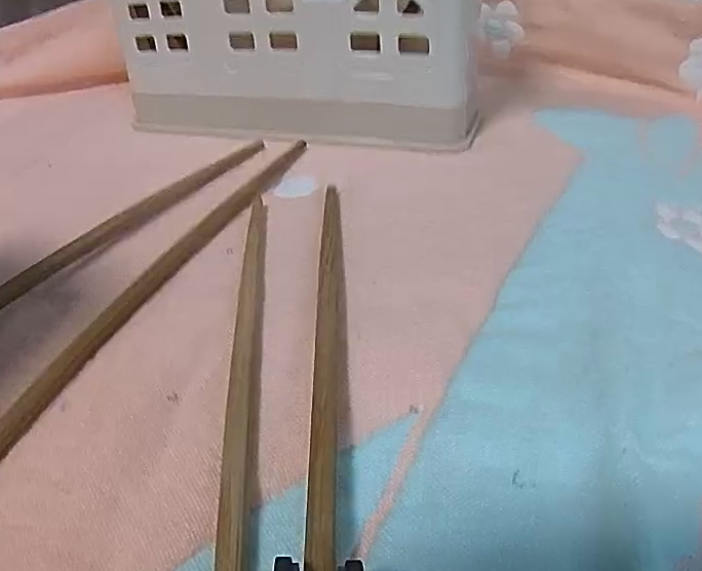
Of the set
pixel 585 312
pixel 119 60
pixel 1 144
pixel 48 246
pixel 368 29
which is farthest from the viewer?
pixel 119 60

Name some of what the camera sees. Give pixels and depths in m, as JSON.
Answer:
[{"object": "holder", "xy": [302, 0], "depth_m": 0.273}]

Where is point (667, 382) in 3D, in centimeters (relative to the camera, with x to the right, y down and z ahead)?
(9.6, 2.5, 17.4)

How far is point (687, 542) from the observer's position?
13.0 centimetres

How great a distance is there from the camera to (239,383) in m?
0.18

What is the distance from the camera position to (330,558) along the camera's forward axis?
5.15 inches

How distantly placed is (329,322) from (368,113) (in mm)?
143

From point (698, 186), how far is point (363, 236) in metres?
0.18

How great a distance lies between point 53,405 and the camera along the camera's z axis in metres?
0.17

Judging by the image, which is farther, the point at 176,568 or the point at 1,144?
the point at 1,144

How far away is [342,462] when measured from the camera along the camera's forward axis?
0.508ft

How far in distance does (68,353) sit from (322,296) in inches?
3.36

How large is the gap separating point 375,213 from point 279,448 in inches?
4.86

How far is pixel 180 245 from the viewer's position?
0.23 metres

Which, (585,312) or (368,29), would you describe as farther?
(368,29)

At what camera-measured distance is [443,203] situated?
0.854 ft

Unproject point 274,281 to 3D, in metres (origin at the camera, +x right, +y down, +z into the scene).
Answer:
(-0.026, -0.001, 0.218)

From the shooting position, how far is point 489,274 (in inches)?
8.64
